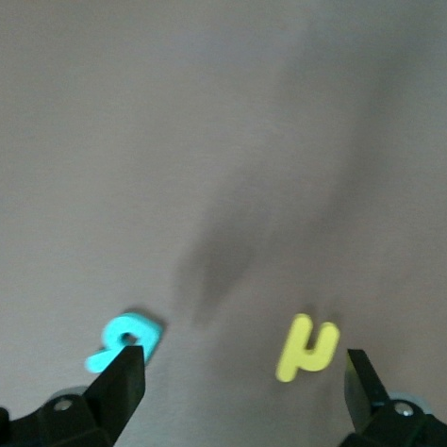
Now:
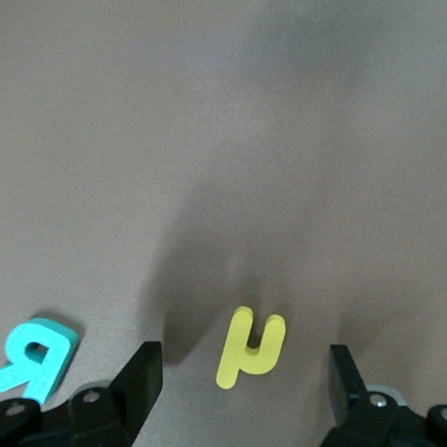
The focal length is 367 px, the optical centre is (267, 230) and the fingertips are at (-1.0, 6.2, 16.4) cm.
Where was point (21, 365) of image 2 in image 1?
[115, 351]
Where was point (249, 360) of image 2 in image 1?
[305, 359]
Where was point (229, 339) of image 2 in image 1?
[288, 340]
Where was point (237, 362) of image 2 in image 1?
[295, 360]
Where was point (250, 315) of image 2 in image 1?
[308, 321]
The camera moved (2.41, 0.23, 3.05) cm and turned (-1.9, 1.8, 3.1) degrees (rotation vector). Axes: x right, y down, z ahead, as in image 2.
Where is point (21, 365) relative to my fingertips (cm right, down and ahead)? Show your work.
Same point in image 1: (115, 351)
Lens distortion: small
Corrected for the turn = (115, 351) rotated by (1.9, -1.8, -3.1) degrees = (110, 347)
Shift in x = 110 - 21 = 89 px
Pixels from centre = 110 - 267 = -157 px
Depth = (focal length * move right - pixels from centre * move ahead) / shift = (367 * 2.41 - (-157) * 3.05) / 89 = (884.47 - (-478.85)) / 89 = 1363.32 / 89 = 15.3 cm
Right of the camera ≈ -10.4 cm
Down from the camera ≈ 5.7 cm
Offset = (right, down, depth) - fingertips = (-10.4, 5.7, 15.3) - (-1.0, 6.2, 16.4) = (-9.4, -0.5, -1.1) cm
Between the fingers? no
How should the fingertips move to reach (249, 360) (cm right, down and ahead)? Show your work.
Same point in image 1: (305, 359)
Lens distortion: small
Corrected for the turn = (305, 359) rotated by (1.9, -1.8, -3.1) degrees = (300, 343)
Shift in x = 300 - 249 = 51 px
Pixels from centre = 300 - 267 = 33 px
Depth = (focal length * move right - pixels from centre * move ahead) / shift = (367 * 2.41 - 33 * 3.05) / 51 = (884.47 - 100.65) / 51 = 783.82 / 51 = 15.4 cm
Right of the camera = (x - centre x) * depth / focal length = (249 - 267) * 15.4 / 367 = -0.8 cm
Down from the camera = (y - centre y) * depth / focal length = (360 - 230) * 15.4 / 367 = 5.5 cm
Offset = (right, down, depth) - fingertips = (-0.8, 5.5, 15.4) - (-1.0, 6.2, 16.4) = (0.2, -0.7, -1.0) cm
Between the fingers? yes
